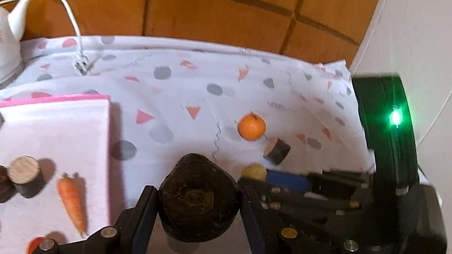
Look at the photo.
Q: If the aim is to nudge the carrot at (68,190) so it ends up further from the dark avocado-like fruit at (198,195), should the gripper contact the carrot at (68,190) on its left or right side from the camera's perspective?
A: Right.
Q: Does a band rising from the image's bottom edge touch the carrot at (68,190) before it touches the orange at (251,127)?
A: Yes.
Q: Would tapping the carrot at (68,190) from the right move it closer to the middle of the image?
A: No.
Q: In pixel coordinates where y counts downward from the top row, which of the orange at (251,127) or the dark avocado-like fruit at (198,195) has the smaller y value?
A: The orange.
